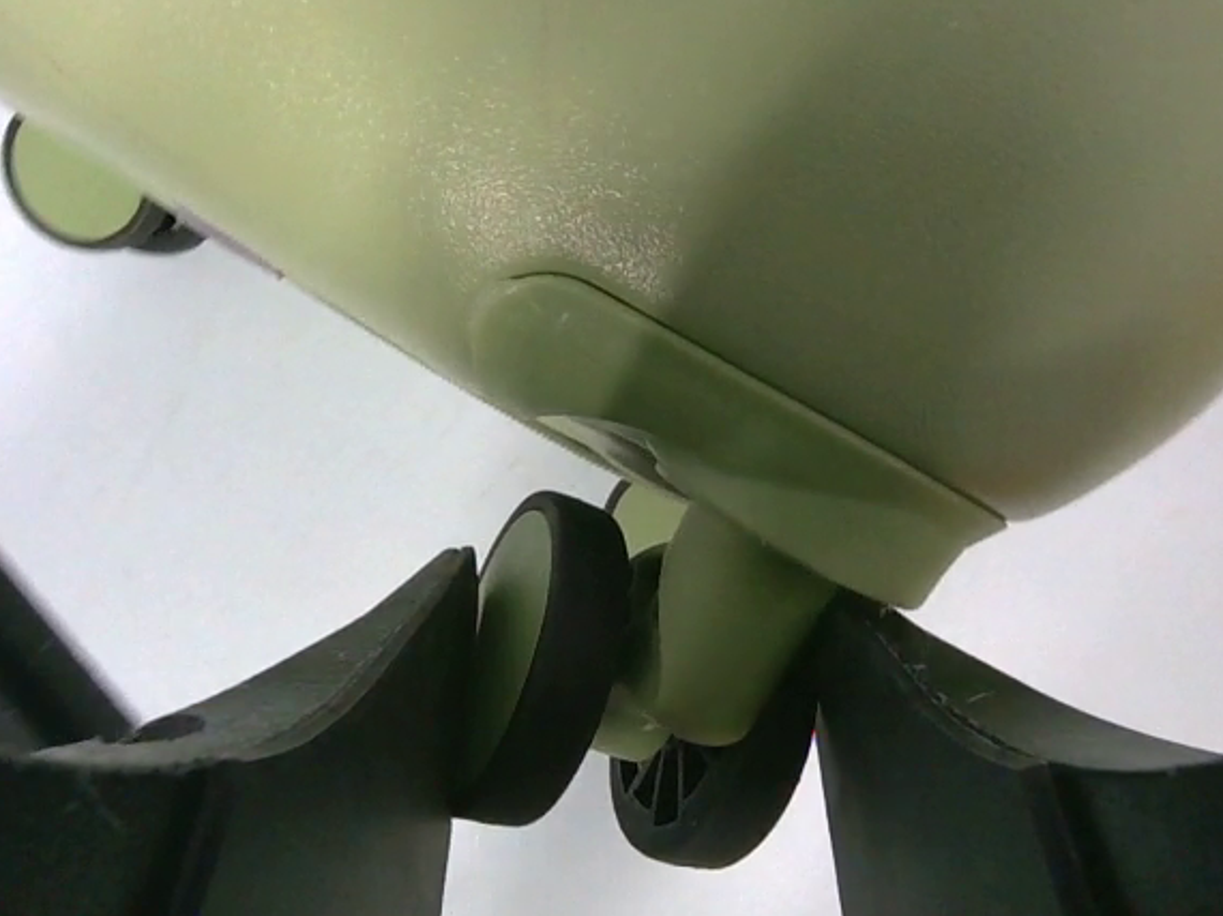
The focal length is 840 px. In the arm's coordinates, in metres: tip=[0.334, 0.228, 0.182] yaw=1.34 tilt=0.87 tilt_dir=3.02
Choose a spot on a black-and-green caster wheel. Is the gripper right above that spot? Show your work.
Black-and-green caster wheel: pixel (543, 646)
Where the gripper would land: (642, 572)
Gap right in the picture ~ -0.009 m
Gap up in the picture ~ -0.006 m
Picture right, in the arm's axes = (cos(yaw), sin(yaw)) = (cos(1.34), sin(1.34)) = (0.229, 0.973)
Picture up, in the arm's axes = (-sin(yaw), cos(yaw)) = (-0.973, 0.229)
Move = gap right * picture right + gap up * picture up = -0.009 * (0.229, 0.973) + (-0.006) * (-0.973, 0.229) = (0.004, -0.010) m
Target = tip + move = (0.334, 0.228) + (0.004, -0.010) = (0.338, 0.218) m
Distance to move = sqrt(0.004**2 + (-0.010)**2) = 0.011 m
Lined up (within 0.02 m)? 0.011 < 0.02, so yes
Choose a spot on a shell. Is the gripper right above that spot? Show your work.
Shell: pixel (814, 170)
Where the gripper would land: (642, 572)
Gap right in the picture ~ 0.027 m
Gap up in the picture ~ 0.047 m
Picture right, in the arm's axes = (cos(yaw), sin(yaw)) = (cos(1.34), sin(1.34)) = (0.229, 0.973)
Picture up, in the arm's axes = (-sin(yaw), cos(yaw)) = (-0.973, 0.229)
Move = gap right * picture right + gap up * picture up = 0.027 * (0.229, 0.973) + 0.047 * (-0.973, 0.229) = (-0.040, 0.037) m
Target = tip + move = (0.334, 0.228) + (-0.040, 0.037) = (0.294, 0.265) m
Distance to move = sqrt((-0.040)**2 + 0.037**2) = 0.054 m
Lined up (within 0.02 m)? 0.054 >= 0.02, so no
